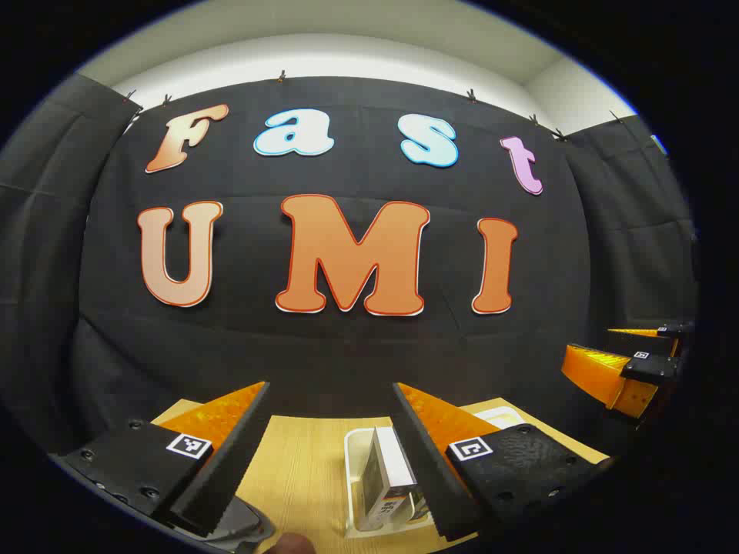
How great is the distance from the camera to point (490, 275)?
67.1 cm

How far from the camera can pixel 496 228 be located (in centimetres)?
67.8

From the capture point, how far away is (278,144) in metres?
0.588

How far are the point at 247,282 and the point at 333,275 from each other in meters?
0.223

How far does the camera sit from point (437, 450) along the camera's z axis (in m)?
0.070

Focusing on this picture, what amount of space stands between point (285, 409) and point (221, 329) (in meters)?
0.338

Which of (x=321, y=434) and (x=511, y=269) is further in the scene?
(x=511, y=269)

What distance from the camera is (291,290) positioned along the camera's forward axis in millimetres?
587

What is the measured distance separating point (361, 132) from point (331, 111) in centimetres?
14.1

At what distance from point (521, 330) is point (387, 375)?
0.478 metres

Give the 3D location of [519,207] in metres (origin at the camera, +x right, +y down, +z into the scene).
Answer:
(0.525, -0.268, 0.705)

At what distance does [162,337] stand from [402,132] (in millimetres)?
1044

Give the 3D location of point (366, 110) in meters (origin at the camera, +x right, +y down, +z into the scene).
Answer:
(0.017, -0.621, 0.639)

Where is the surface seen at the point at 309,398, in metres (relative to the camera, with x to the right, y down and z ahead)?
(-0.163, 0.402, 0.622)

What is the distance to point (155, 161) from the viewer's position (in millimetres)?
521

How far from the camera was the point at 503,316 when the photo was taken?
0.684m

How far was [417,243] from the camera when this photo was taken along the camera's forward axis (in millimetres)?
630

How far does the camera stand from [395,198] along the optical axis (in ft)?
2.071

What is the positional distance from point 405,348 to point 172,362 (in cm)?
72.1
